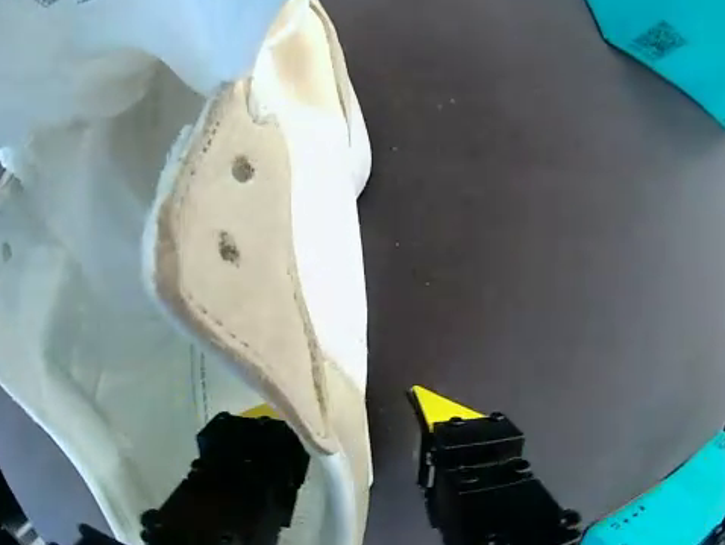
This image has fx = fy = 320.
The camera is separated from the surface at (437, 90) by 5.6 inches.
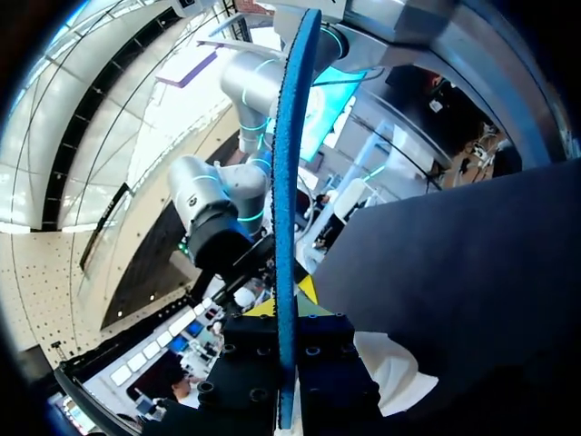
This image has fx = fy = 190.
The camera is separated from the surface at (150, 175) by 170.3 inches.
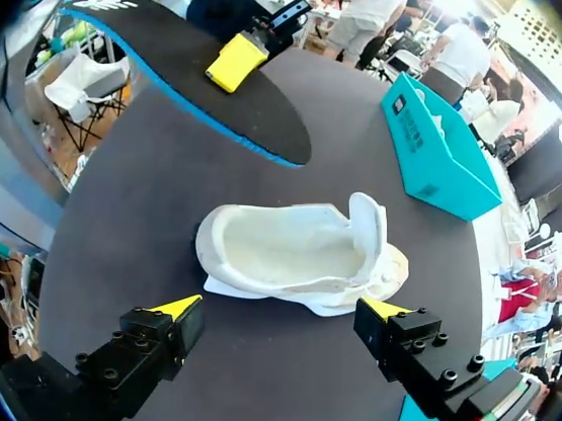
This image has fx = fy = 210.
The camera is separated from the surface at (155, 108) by 14.0 inches.
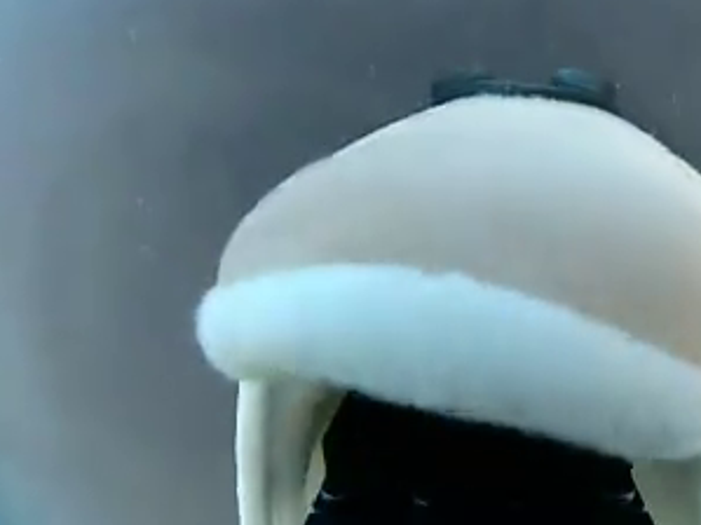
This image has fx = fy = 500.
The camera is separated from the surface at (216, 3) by 6.7 inches.
